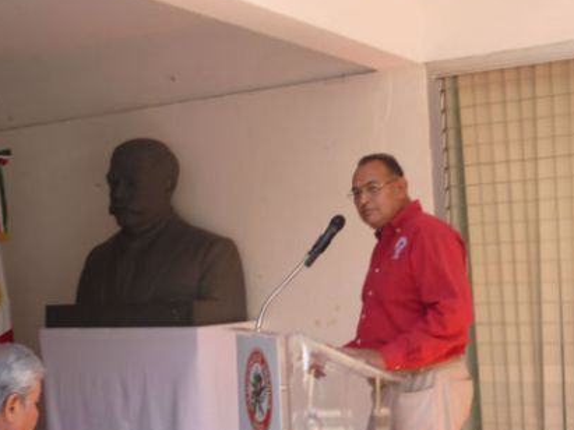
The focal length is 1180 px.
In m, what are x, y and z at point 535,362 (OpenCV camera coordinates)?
(1.12, 0.67, 5.42)

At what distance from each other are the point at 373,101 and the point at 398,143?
24 cm

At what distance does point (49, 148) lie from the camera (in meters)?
6.88

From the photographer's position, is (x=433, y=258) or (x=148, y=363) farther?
(x=148, y=363)

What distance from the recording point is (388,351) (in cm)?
408

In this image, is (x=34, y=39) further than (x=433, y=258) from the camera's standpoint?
Yes

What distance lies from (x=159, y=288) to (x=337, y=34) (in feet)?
6.26

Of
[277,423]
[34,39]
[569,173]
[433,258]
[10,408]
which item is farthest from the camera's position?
[34,39]

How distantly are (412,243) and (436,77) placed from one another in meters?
1.43

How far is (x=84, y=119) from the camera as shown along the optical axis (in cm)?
671

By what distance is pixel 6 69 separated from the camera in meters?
7.03

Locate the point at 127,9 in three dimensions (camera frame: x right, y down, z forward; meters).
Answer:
(-0.79, -1.03, 5.85)

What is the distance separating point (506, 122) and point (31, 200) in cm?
295

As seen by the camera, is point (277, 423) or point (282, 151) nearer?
point (277, 423)

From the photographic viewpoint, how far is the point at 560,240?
17.7 ft

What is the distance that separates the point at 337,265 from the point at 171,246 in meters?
0.93

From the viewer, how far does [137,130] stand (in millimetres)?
6474

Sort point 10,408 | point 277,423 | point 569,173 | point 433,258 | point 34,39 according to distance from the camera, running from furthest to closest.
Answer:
point 34,39, point 569,173, point 433,258, point 277,423, point 10,408

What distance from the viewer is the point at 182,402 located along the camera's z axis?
5.75 m

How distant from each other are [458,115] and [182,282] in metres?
1.62

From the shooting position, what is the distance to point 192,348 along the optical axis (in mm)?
5766

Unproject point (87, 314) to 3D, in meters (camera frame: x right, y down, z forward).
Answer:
(-1.06, 0.53, 6.18)

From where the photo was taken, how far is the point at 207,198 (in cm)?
625
